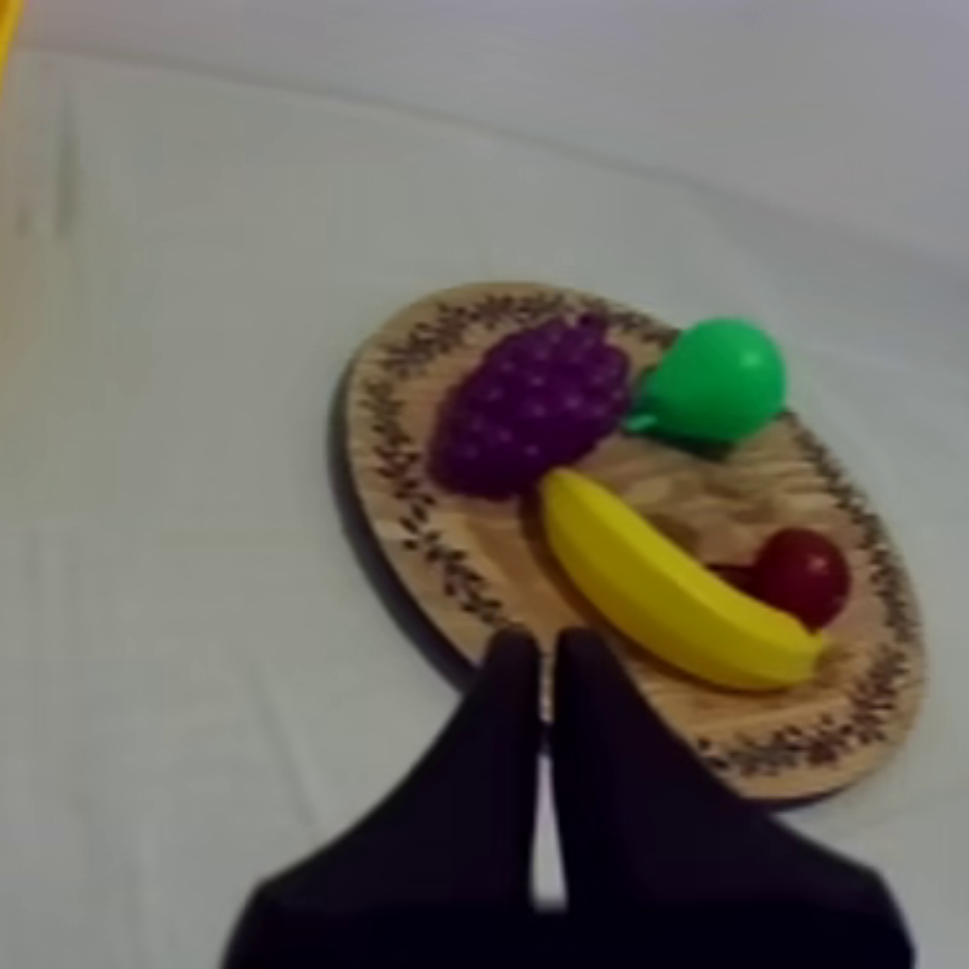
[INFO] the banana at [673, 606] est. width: 41 mm
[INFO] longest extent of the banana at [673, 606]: 129 mm
